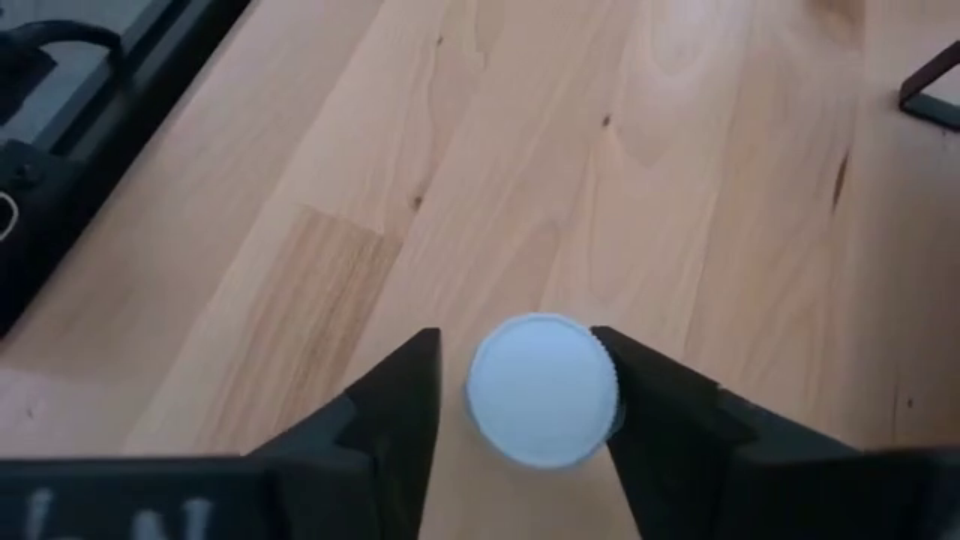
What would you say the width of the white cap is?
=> 2.5 centimetres
